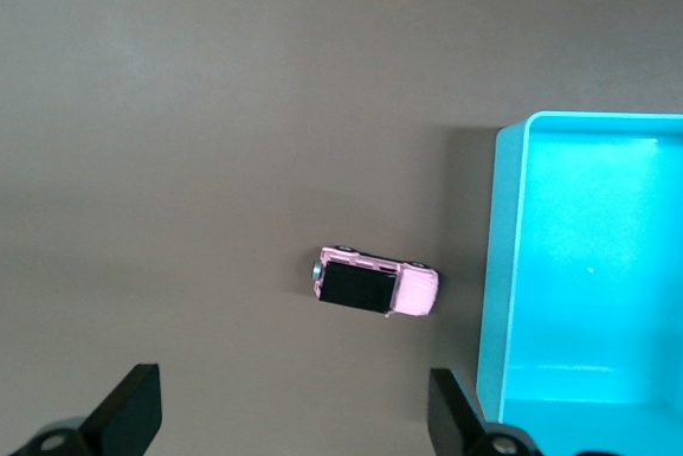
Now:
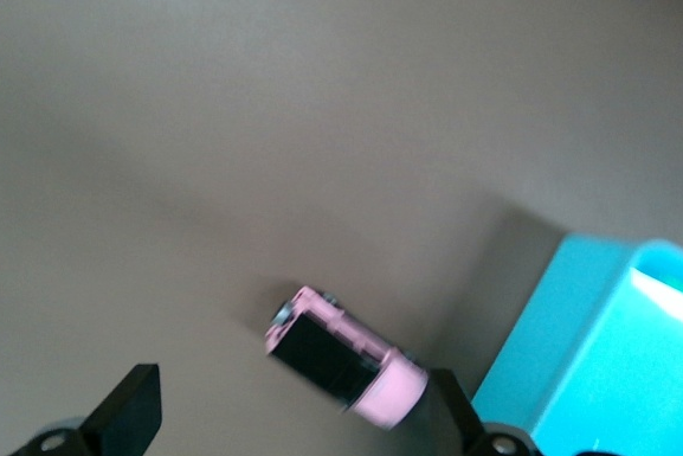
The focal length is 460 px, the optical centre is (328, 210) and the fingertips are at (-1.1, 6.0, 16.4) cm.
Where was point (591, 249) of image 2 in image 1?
[510, 136]
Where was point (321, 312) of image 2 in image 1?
[340, 258]
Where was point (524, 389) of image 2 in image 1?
[504, 257]
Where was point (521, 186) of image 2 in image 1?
[451, 112]
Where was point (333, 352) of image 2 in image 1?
[359, 280]
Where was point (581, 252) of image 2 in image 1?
[506, 141]
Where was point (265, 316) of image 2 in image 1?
[307, 279]
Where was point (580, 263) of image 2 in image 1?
[507, 150]
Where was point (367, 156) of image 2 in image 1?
[333, 141]
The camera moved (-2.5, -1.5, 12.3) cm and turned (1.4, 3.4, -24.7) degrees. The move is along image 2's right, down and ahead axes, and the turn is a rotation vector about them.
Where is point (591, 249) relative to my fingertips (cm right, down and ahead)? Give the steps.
Match in image 1: (510, 136)
Lens distortion: small
Corrected for the turn = (510, 136) rotated by (-1.4, -3.4, 24.7) degrees = (491, 224)
Parallax in x = 491 − 591 = -100 px
Pixels from centre = 491 − 328 = 163 px
Depth = (focal length × move right − pixels from centre × move ahead) / parallax = (460 × (-2.5) − 163 × 12.3) / (-100) = (-1150 − 2004.9) / (-100) = -3154.9 / (-100) = 31.5 cm
Right of the camera ≈ 18.2 cm
Down from the camera ≈ 2.7 cm
Offset = (right, down, depth) − fingertips = (18.2, 2.7, 31.5) − (-1.1, 6.0, 16.4) = (19.3, -3.3, 15.1) cm
Is that point where the fingertips would close? no
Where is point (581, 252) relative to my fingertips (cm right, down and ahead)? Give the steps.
Match in image 1: (506, 141)
Lens distortion: small
Corrected for the turn = (506, 141) rotated by (-1.4, -3.4, 24.7) degrees = (486, 226)
Parallax in x = 486 − 581 = -95 px
Pixels from centre = 486 − 328 = 158 px
Depth = (focal length × move right − pixels from centre × move ahead) / parallax = (460 × (-2.5) − 158 × 12.3) / (-95) = (-1150 − 1943.4) / (-95) = -3093.4 / (-95) = 32.6 cm
Right of the camera ≈ 18.2 cm
Down from the camera ≈ 3.0 cm
Offset = (right, down, depth) − fingertips = (18.2, 3.0, 32.6) − (-1.1, 6.0, 16.4) = (19.3, -3.0, 16.2) cm
Is that point where the fingertips would close? no
